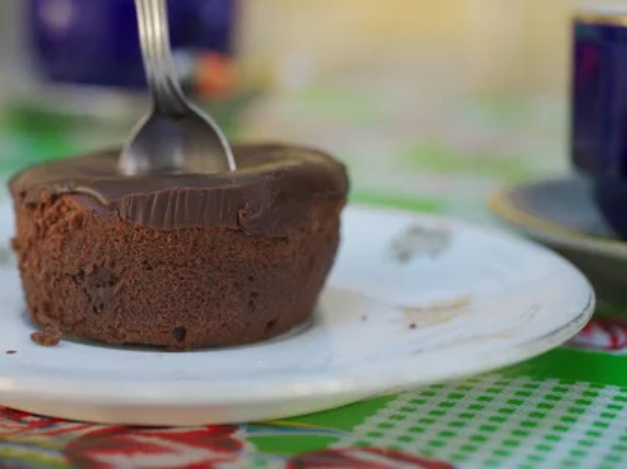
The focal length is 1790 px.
Question: The chocolate cake — depth?
Answer: ~15.3 inches.

Question: Could you tell me how long the chocolate glaze topping is in the real world?
Answer: ~2.9 inches.

Question: How long would the chocolate cake be if I held it up to a ruler?
Answer: ~2.7 inches.

Question: How far does the blue ceramic cup at (x=108, y=20) lie from the point of view of this shot?
Answer: ~26.8 inches.

